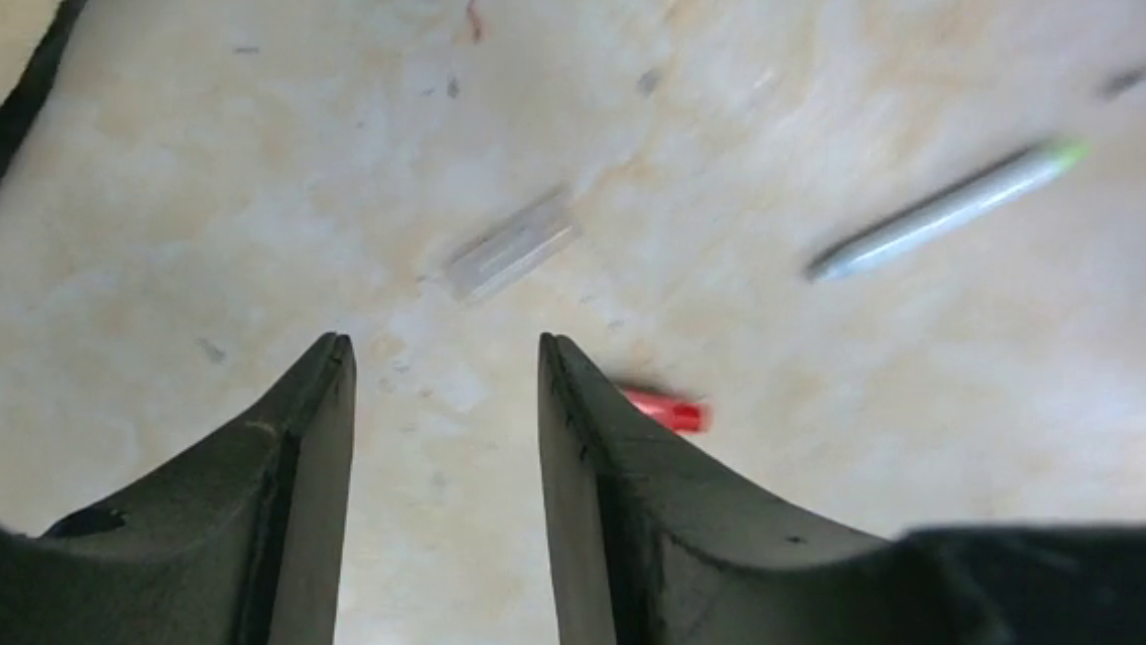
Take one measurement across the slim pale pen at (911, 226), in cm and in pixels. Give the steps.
Real size ≈ 9.2 cm
Edges: (808, 277), (1083, 143)
Apparent size = √((1083 − 808)² + (277 − 143)²) = 306 px
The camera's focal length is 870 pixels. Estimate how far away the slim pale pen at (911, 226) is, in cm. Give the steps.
Depth = focal length × real size ÷ apparent size = 870 × 9.2 ÷ 306 = 26.2 cm
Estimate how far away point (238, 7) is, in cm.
25.2
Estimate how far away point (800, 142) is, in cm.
25.8
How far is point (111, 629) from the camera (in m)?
0.05
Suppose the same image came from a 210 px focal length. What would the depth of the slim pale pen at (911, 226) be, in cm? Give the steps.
Depth = focal length × real size ÷ apparent size = 210 × 9.2 ÷ 306 = 6.3 cm
